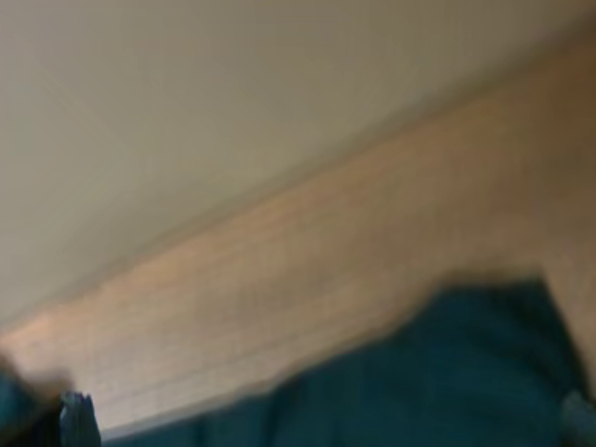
find the forward offset of the fabric near (410, 430) from the fingertips along the approach axis
In centimetres, please.
Answer:
13.2 cm forward.
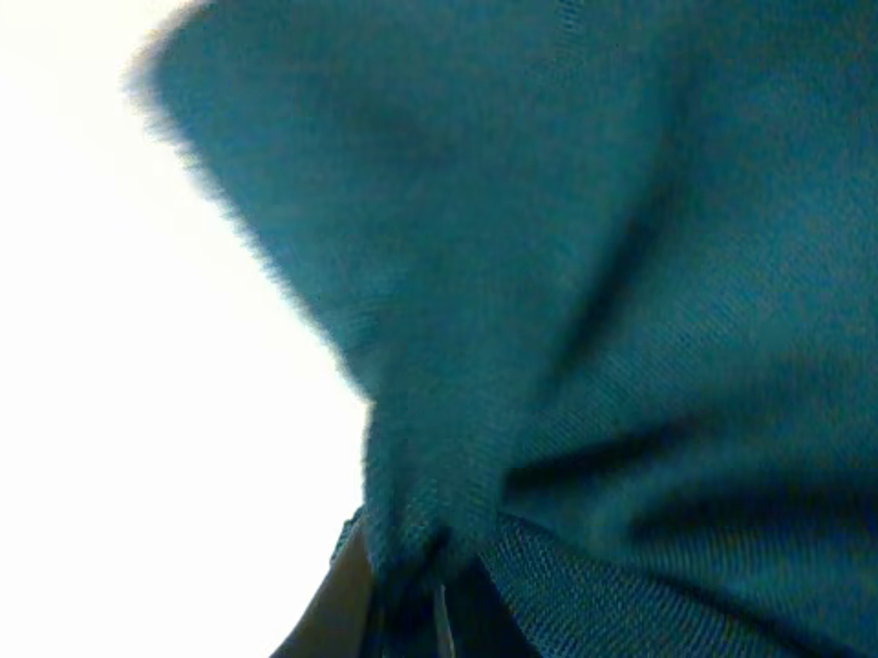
find the forward offset of the fabric near (613, 212) from the fingertips along the approach axis
In centimetres, please.
Answer:
3.6 cm forward.
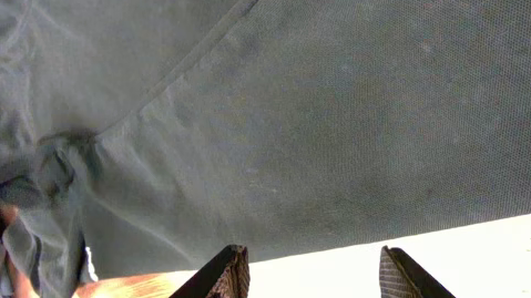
find the forward offset of the fabric near (296, 93) from the fingertips along the approach axis
In centimetres, please.
Answer:
11.3 cm forward.
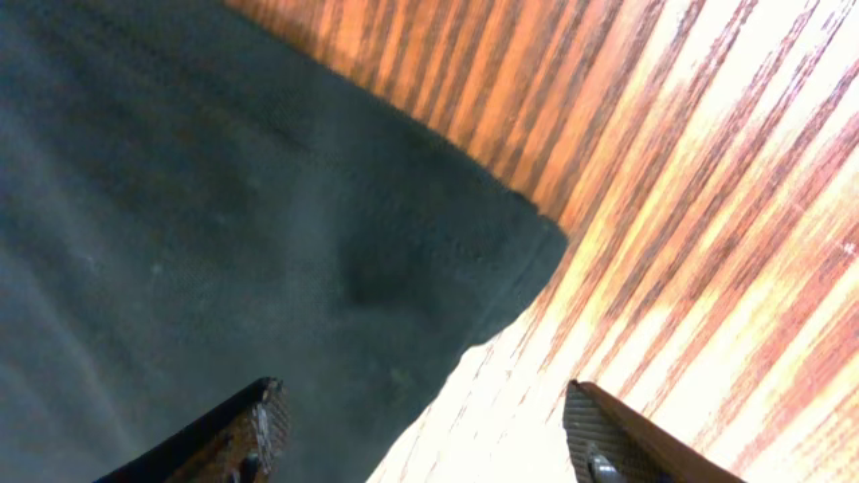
find the forward offset of the fabric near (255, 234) from the fingertips along the approach axis
In centimetres, please.
Answer:
2.5 cm forward.
